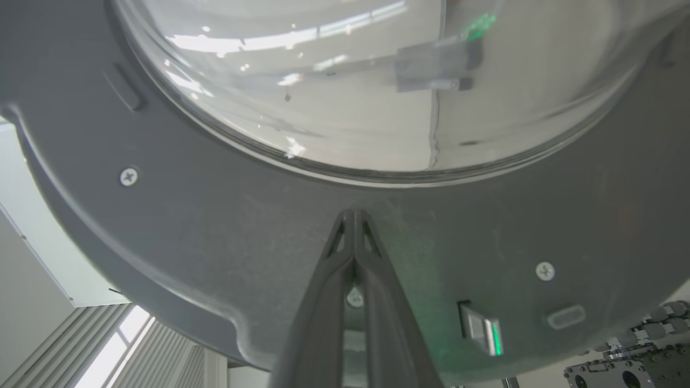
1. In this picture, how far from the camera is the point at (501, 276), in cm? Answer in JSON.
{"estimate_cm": 10.0}
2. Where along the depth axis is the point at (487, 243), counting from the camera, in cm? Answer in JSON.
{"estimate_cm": 10.1}
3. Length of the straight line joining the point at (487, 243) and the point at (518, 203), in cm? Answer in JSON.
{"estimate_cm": 2.1}
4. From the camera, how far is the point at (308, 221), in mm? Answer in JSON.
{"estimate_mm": 107}
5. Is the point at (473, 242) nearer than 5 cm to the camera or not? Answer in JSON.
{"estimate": false}
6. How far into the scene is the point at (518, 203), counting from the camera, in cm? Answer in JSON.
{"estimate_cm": 10.4}
